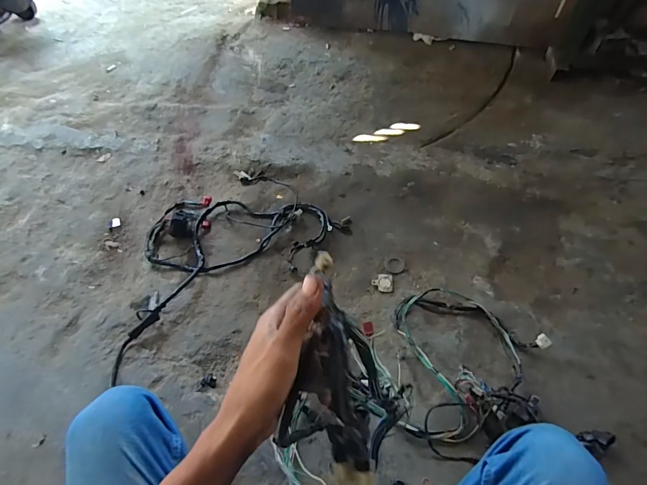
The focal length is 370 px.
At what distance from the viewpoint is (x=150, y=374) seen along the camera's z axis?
2.729 feet

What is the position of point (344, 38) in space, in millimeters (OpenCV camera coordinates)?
(92, -900, 1649)

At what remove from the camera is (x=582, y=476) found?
1.366 feet

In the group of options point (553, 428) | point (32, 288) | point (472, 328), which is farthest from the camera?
point (32, 288)

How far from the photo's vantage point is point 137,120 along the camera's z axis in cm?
141.2

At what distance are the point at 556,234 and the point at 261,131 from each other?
0.991m

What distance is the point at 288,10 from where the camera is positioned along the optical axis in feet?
5.456

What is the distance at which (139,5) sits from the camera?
1960mm

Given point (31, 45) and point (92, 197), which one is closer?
point (92, 197)

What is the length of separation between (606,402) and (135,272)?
115.9 centimetres

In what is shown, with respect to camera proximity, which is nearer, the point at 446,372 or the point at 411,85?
the point at 446,372

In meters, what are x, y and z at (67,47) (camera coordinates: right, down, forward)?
(-1.174, -0.892, 1.711)

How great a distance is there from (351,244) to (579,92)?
1.087m

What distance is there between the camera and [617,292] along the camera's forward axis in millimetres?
946

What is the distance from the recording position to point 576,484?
0.411 meters

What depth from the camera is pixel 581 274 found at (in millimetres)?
978

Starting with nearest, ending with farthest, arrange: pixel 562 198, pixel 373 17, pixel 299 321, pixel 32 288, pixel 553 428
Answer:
pixel 299 321, pixel 553 428, pixel 32 288, pixel 562 198, pixel 373 17

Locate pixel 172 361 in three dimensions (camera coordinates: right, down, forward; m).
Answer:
(-0.347, 0.274, 0.861)

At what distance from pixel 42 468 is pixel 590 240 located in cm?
139.8

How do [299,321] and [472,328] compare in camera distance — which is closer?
[299,321]

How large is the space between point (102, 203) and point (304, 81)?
34.40 inches

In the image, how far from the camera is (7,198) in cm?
117.8

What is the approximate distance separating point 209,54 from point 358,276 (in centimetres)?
130.5
